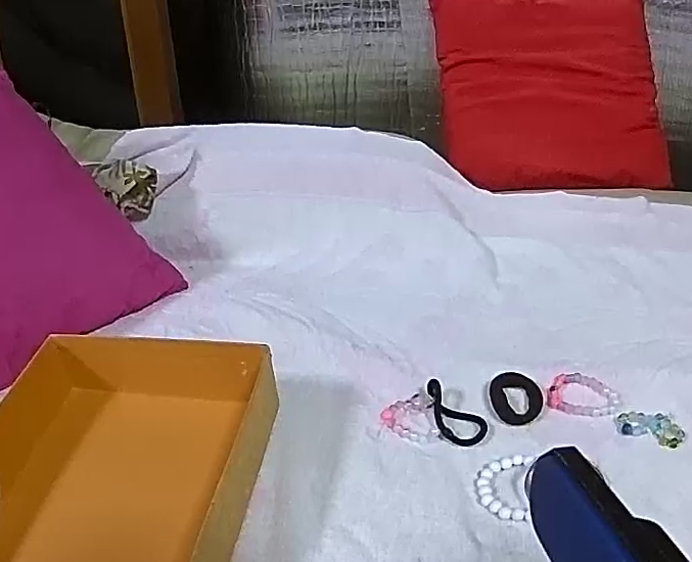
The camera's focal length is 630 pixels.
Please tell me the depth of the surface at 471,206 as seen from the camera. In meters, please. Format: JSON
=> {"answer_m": 0.800}
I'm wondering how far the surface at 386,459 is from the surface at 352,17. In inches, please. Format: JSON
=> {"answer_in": 36.6}
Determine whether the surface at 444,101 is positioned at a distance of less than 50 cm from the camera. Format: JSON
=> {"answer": false}
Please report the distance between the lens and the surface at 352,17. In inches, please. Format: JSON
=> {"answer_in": 44.6}
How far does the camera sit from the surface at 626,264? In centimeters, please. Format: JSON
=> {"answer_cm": 68.1}
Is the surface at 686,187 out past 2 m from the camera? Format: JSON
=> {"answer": false}
